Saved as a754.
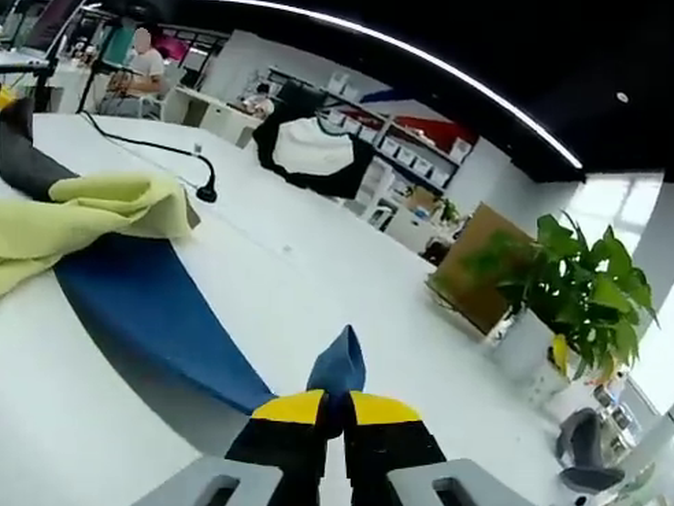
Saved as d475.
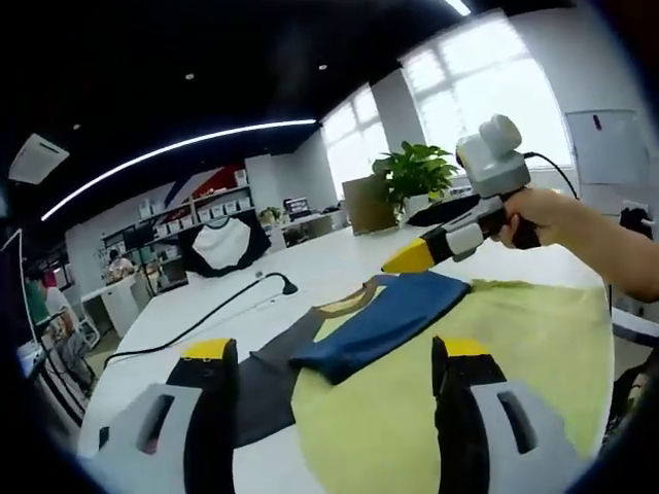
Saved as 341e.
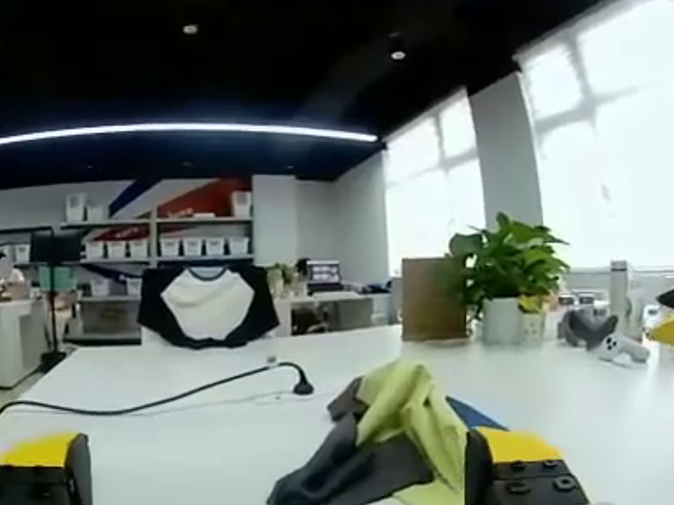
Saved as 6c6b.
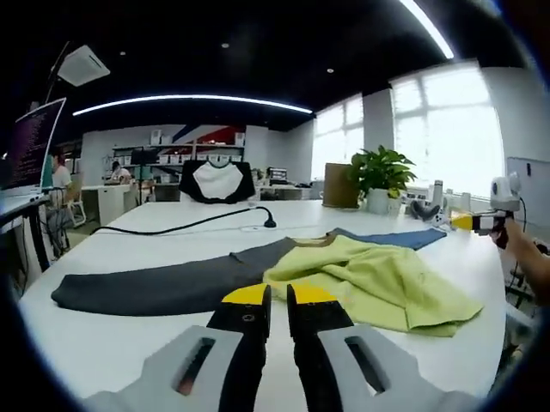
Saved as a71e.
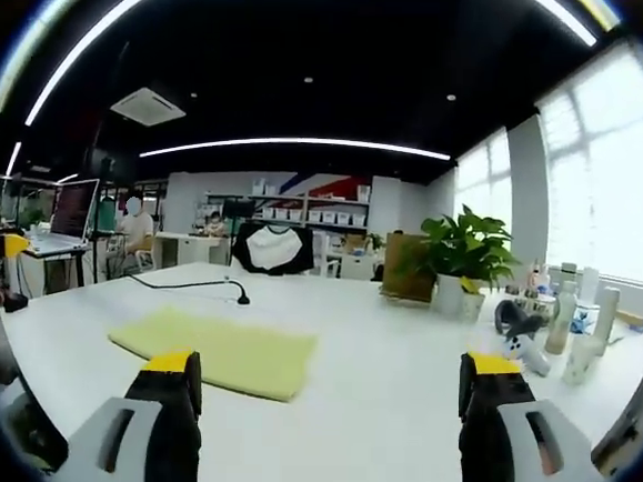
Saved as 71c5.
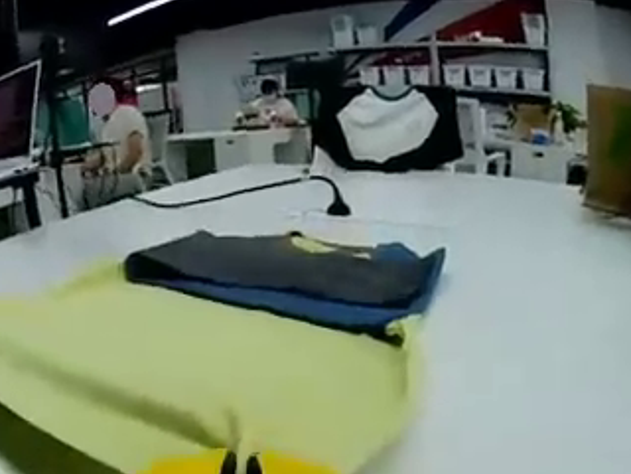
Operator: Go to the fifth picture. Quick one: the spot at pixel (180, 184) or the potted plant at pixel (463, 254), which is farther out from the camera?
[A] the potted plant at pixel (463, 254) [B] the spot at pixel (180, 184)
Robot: B
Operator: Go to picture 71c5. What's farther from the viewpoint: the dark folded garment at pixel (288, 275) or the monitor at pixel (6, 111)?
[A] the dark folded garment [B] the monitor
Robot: B
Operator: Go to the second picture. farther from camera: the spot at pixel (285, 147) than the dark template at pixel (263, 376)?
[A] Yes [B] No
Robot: A
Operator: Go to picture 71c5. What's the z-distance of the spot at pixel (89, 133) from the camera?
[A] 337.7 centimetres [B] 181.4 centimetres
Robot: B
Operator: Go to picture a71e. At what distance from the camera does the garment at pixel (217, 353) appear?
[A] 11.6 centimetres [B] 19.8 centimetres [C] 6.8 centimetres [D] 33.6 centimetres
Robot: D
